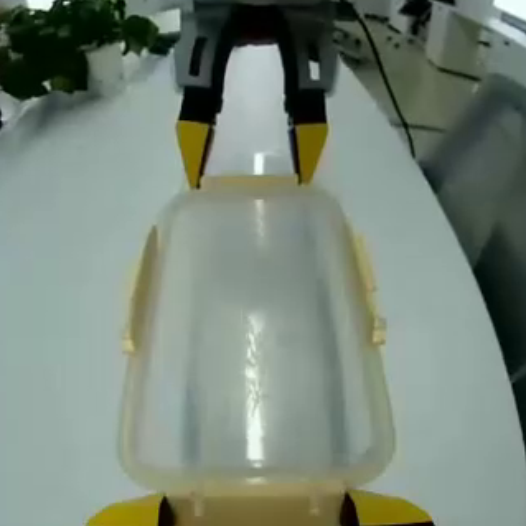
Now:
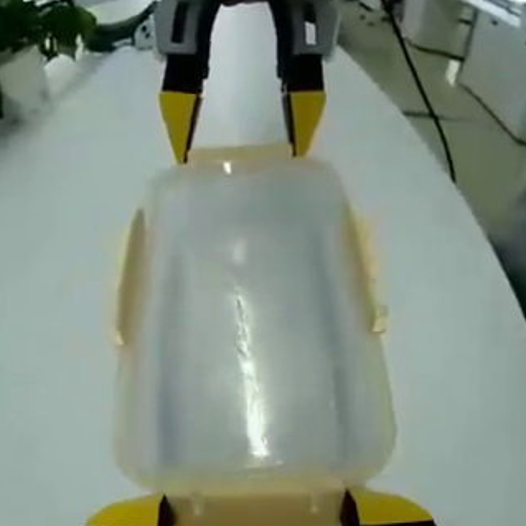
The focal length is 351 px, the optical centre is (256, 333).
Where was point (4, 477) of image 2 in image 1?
[82, 262]
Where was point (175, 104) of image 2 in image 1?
moved
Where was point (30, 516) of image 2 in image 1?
[96, 279]
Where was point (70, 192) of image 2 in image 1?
[146, 132]
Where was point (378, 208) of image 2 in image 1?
[338, 144]
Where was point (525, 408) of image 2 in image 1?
[433, 243]
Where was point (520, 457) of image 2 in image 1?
[429, 268]
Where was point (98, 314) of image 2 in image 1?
[164, 183]
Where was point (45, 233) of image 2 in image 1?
[129, 151]
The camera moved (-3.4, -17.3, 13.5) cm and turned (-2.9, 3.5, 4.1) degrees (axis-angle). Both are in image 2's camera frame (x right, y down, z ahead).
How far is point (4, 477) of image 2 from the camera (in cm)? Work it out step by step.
Match in image 1: (82, 262)
Lens distortion: too large to triangulate
Depth ≈ 17.5 cm
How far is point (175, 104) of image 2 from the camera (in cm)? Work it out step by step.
Match in image 1: it moved, so can't triangulate
Depth ≈ 15.9 cm
